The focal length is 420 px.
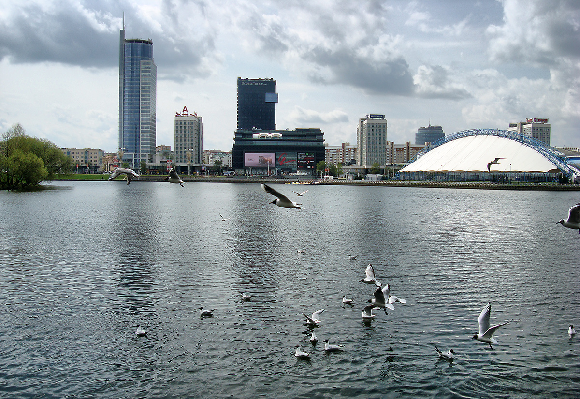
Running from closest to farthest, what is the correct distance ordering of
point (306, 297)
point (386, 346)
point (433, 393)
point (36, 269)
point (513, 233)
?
1. point (433, 393)
2. point (386, 346)
3. point (306, 297)
4. point (36, 269)
5. point (513, 233)

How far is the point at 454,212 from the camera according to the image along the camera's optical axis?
5894 centimetres

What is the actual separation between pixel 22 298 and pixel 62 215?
3354cm

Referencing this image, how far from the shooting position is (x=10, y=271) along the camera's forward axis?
70.5ft

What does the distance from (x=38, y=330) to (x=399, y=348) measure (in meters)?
11.7

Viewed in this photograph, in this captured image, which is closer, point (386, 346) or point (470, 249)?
point (386, 346)

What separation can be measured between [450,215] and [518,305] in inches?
1518

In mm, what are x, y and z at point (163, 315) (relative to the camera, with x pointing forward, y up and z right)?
(15438, -4232, -4629)

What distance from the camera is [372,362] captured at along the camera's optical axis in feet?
40.0

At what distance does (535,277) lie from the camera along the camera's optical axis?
2181 centimetres

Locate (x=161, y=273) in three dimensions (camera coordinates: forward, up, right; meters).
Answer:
(21.61, -3.78, -6.55)

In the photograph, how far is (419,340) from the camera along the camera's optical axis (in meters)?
13.5

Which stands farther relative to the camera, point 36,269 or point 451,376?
point 36,269

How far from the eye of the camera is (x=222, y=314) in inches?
614

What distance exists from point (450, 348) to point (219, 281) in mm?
10917

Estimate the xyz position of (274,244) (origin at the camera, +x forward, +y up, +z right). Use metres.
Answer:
(30.86, -3.28, -1.15)

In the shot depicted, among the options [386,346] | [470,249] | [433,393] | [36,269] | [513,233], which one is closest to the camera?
[433,393]

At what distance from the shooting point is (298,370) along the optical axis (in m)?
11.7

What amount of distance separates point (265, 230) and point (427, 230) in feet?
48.5

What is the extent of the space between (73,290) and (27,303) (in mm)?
2021

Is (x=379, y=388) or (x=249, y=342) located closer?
(x=379, y=388)

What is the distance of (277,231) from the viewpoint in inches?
1487

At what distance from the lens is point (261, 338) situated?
1352 centimetres
